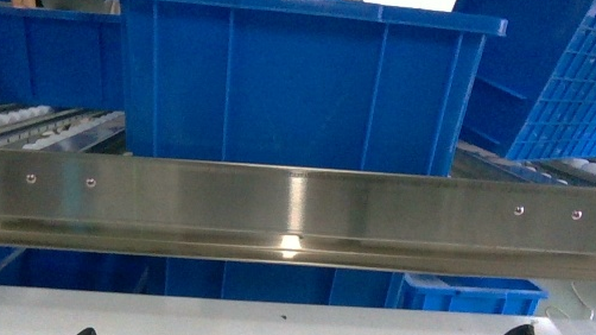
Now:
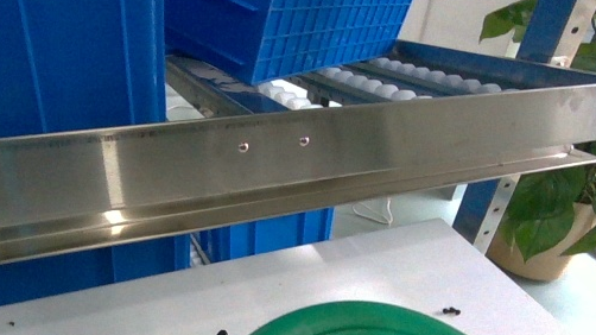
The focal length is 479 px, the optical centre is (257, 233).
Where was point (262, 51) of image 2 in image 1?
[521, 134]
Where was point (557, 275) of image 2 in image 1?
out of view
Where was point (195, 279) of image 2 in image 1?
[433, 321]
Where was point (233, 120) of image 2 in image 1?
[517, 186]
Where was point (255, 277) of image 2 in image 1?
[492, 333]
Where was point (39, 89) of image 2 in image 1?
[369, 140]
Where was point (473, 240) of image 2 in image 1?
out of view
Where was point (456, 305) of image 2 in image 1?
out of view
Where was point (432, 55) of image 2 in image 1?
out of view
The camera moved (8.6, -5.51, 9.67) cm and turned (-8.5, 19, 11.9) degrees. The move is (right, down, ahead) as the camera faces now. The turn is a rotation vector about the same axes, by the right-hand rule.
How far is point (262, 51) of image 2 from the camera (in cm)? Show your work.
Same point in image 1: (521, 134)
Lens distortion: small
Corrected for the turn = (521, 134) rotated by (8.5, -19, -11.9) degrees = (318, 38)
Shift in x = 318 - 262 = 56 px
Pixels from centre = 318 - 257 = 61 px
Depth = (focal length · move right - pixels from centre · move ahead) / shift = (479 · 8.6 - 61 · 9.67) / 56 = (4119.4 - 589.87) / 56 = 3529.53 / 56 = 63.0 cm
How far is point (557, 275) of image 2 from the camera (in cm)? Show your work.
Same point in image 1: out of view, so can't triangulate
Depth ≈ 154.5 cm
